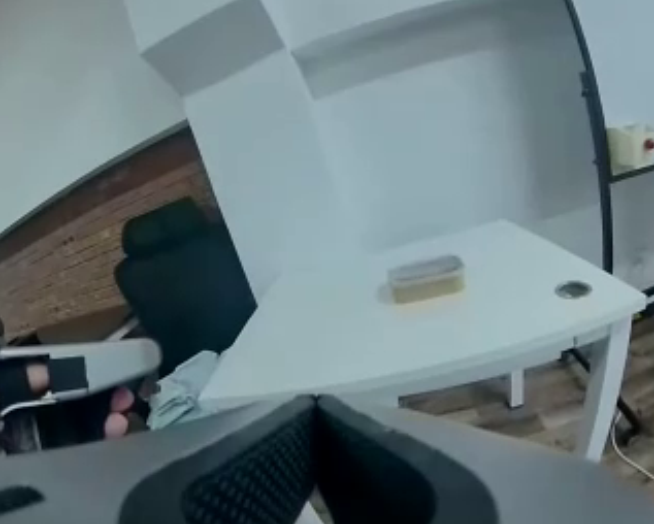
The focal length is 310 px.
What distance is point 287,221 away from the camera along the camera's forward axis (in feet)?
3.31

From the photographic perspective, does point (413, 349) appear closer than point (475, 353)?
No

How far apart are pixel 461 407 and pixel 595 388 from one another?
76.7cm

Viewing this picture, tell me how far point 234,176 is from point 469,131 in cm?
83.8

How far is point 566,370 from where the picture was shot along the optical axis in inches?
43.22

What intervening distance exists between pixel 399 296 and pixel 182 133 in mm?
1065

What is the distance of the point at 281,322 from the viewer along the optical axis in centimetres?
73.6

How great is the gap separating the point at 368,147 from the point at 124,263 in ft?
3.37

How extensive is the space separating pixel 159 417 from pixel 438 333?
87.2 centimetres

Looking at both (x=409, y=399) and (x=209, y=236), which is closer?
(x=209, y=236)

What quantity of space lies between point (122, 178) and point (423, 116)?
129.8 centimetres

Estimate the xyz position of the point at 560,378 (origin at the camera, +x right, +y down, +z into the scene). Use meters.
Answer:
(0.958, 0.487, 1.081)

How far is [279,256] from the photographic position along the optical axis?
41.53 inches

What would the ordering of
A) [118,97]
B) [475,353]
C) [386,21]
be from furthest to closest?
[118,97] → [386,21] → [475,353]

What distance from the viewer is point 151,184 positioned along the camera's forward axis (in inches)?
48.26

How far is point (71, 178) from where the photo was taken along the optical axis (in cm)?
111.1

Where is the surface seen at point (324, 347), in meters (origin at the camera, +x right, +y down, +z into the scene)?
(-0.004, 0.164, 0.584)

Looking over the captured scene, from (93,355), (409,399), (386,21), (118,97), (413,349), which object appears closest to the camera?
(93,355)

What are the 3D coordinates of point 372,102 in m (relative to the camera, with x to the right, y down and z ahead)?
(0.163, -0.564, 1.016)

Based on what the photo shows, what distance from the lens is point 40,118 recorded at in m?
1.03

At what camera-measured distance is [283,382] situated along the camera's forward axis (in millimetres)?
512

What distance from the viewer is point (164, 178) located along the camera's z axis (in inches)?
47.61
